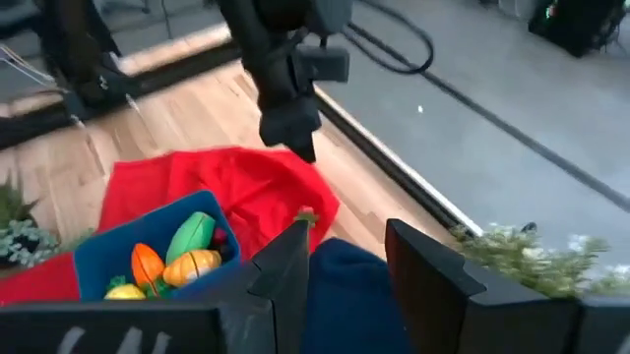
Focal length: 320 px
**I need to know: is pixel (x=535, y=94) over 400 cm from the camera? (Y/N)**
N

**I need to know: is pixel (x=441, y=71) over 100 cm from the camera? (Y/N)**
Y

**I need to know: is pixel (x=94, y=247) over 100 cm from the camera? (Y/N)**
N

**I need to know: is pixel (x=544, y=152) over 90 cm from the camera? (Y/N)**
Y

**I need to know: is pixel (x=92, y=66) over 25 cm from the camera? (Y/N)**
Y

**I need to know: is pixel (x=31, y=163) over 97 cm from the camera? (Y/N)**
N

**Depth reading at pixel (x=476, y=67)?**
about 227 cm

